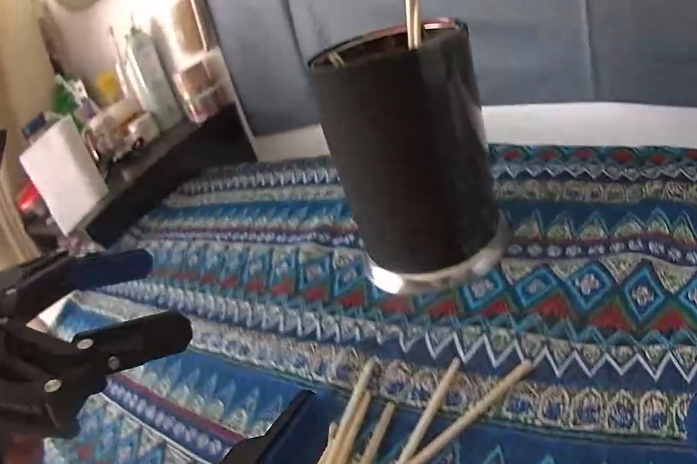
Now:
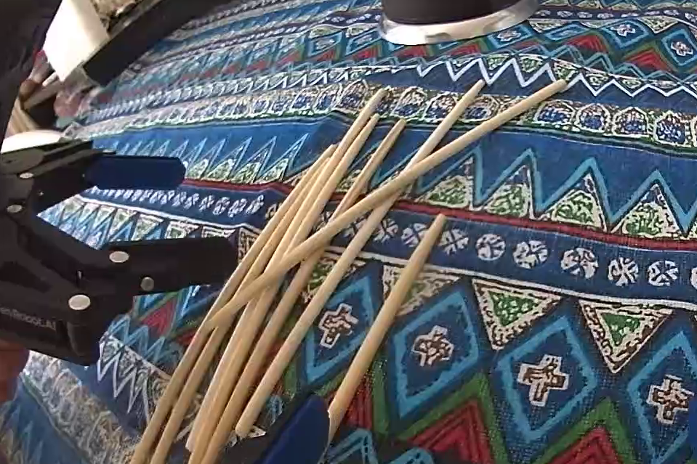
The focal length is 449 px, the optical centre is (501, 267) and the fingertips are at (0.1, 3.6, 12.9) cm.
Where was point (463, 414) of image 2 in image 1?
out of view
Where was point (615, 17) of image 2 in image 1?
[582, 254]
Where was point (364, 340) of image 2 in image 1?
out of view
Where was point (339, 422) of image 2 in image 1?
out of view
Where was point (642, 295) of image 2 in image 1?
out of view
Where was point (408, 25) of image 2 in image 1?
[389, 271]
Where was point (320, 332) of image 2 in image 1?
out of view
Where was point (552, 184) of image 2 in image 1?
out of view
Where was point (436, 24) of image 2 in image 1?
[415, 273]
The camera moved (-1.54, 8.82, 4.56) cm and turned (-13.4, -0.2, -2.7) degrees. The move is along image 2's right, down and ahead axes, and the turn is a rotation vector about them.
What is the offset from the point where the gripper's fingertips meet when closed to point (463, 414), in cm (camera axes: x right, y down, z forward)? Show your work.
Match in image 1: out of view, so can't triangulate
Depth by eye: about 12.3 cm
Right of the camera: about -1.1 cm
Down from the camera: about 4.2 cm
From the fingertips = (right, down, depth) - fingertips = (-1.1, 4.2, 12.3) - (0.1, 3.6, 12.9) = (-1.2, 0.6, -0.6) cm
Between the fingers? yes
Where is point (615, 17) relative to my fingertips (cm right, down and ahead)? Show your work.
Match in image 1: (582, 254)
Lens distortion: too large to triangulate
Depth by eye: about 25.9 cm
Right of the camera: about 7.6 cm
Down from the camera: about -16.8 cm
From the fingertips = (right, down, depth) - fingertips = (7.6, -16.8, 25.9) - (0.1, 3.6, 12.9) = (7.5, -20.4, 13.0) cm
Between the fingers? no
